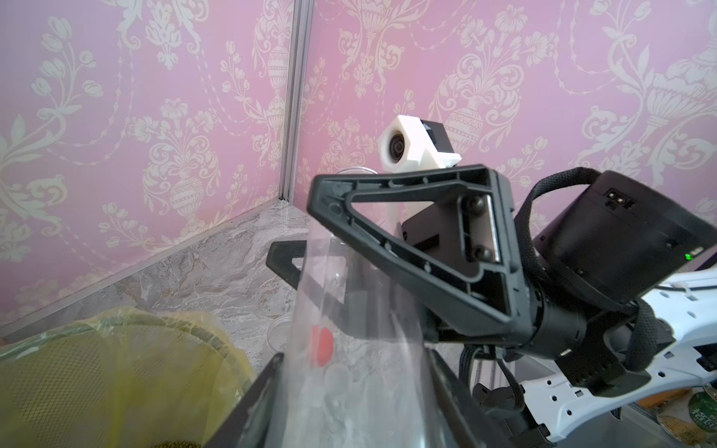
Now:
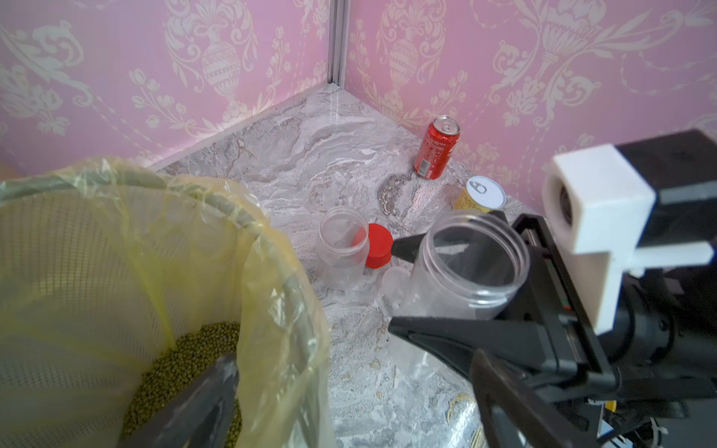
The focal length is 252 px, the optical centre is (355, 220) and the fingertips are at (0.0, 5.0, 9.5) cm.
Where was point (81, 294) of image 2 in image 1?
[51, 421]
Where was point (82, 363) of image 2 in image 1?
out of view
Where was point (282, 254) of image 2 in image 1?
[242, 365]
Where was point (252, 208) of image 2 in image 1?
[222, 335]
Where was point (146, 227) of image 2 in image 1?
[137, 355]
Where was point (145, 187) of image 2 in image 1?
[146, 326]
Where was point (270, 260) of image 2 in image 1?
[234, 370]
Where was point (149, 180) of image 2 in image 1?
[151, 320]
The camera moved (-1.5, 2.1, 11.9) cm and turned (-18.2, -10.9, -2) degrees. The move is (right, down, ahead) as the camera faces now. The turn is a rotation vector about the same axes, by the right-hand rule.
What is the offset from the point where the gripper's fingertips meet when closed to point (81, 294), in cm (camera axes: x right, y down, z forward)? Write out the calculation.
Same point in image 1: (51, 421)
Lens distortion: small
Corrected for the turn = (51, 421) rotated by (18.2, 10.9, 2) degrees = (176, 287)
Shift in x = 176 − 81 = 95 px
Pixels from centre = 176 − 355 = -179 px
Depth = (focal length × move right − pixels from centre × move ahead) / shift = (252 × (-1.5) − (-179) × 11.9) / 95 = (-378 − (-2130.1)) / 95 = 1752.1 / 95 = 18.4 cm
Right of the camera ≈ -20.1 cm
Down from the camera ≈ 5.1 cm
From the fingertips = (right, down, depth) − fingertips = (-20.1, 5.1, 18.4) − (0.0, 5.0, 9.5) = (-20.1, 0.1, 8.9) cm
Is that point where the fingertips would close? no
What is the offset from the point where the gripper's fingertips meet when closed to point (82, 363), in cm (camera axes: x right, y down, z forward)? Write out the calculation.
Same point in image 1: out of view, so can't triangulate
Depth ≈ 21.4 cm
Right of the camera ≈ -23.3 cm
Down from the camera ≈ 11.4 cm
From the fingertips = (right, down, depth) − fingertips = (-23.3, 11.4, 21.4) − (0.0, 5.0, 9.5) = (-23.3, 6.4, 11.9) cm
Is that point where the fingertips would close? no
